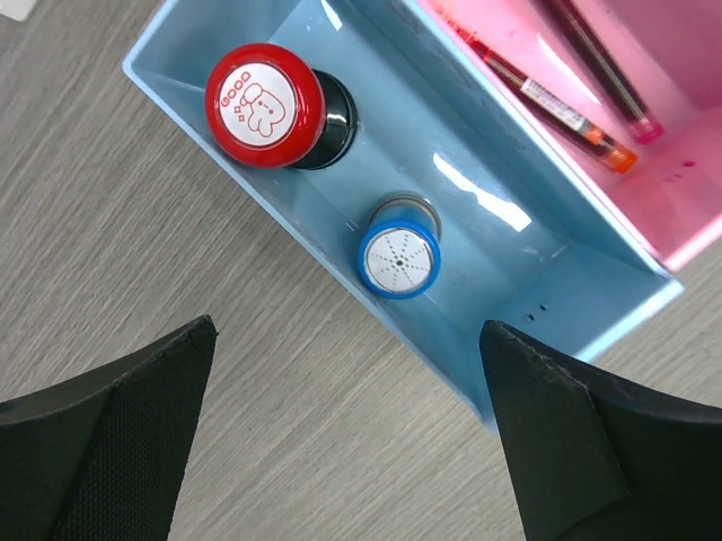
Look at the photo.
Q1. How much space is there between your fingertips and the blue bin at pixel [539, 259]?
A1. 10.3 cm

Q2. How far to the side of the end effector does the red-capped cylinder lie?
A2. 2.0 cm to the left

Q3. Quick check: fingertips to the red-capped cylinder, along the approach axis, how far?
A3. 3.4 cm

